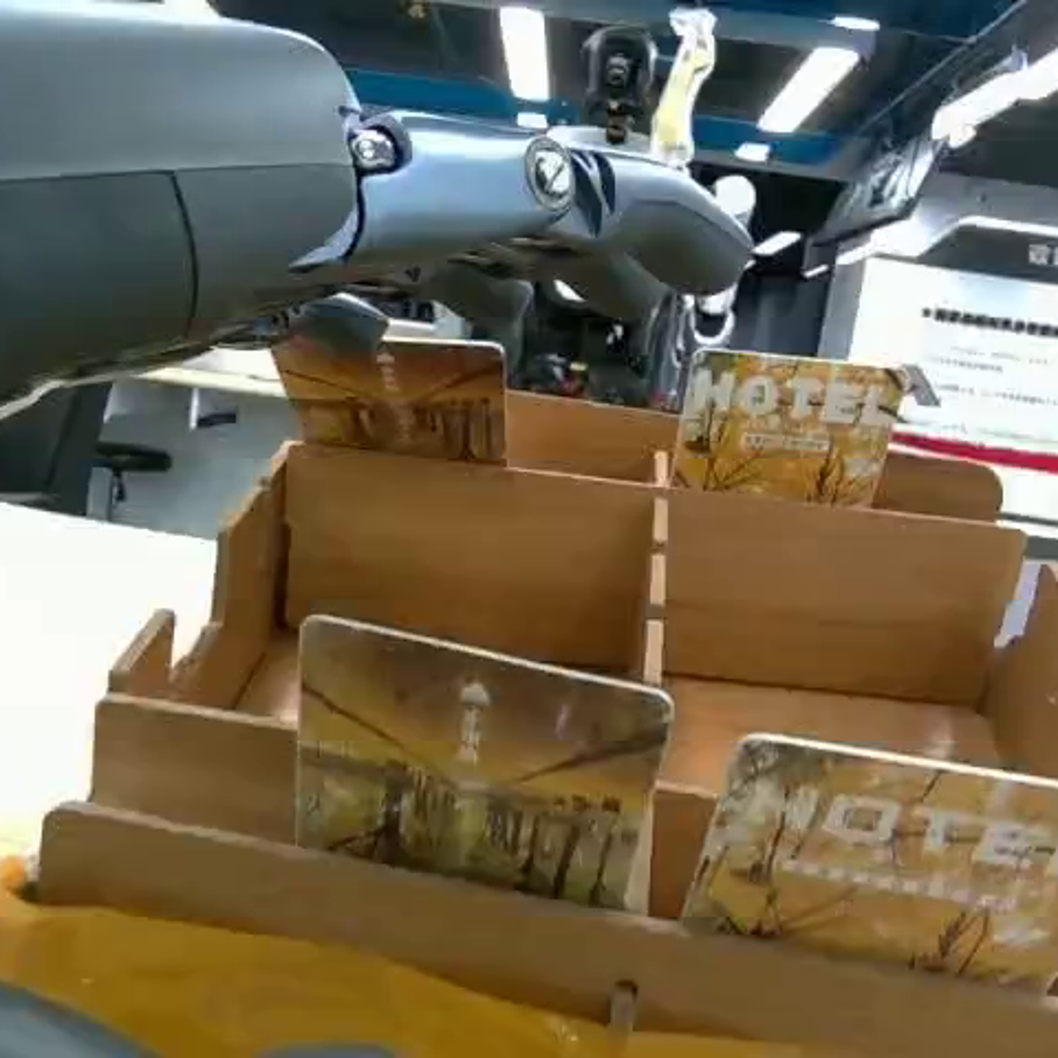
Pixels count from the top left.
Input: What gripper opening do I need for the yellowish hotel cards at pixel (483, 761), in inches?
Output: 2.0
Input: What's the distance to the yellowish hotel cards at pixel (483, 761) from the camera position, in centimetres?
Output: 13.4
